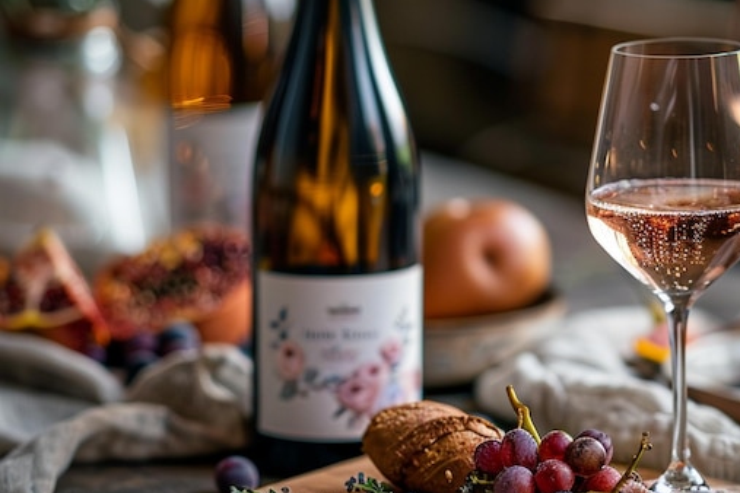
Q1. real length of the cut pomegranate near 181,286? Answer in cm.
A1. 9.0 cm

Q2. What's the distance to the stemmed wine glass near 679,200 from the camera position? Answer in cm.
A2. 96.7 cm

